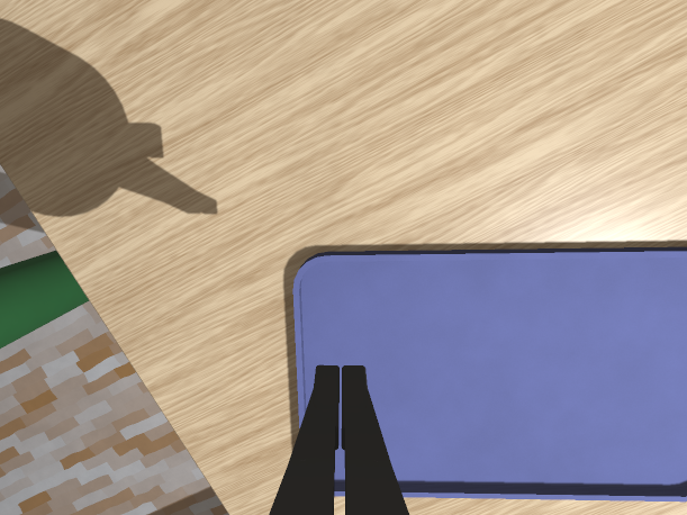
* **lens-to-point at x=635, y=70 distance:** 258mm.
* **range the point at x=635, y=70 to the point at x=15, y=9:** 353mm.
* **the tray located at x=515, y=367 camera range:** 296mm.
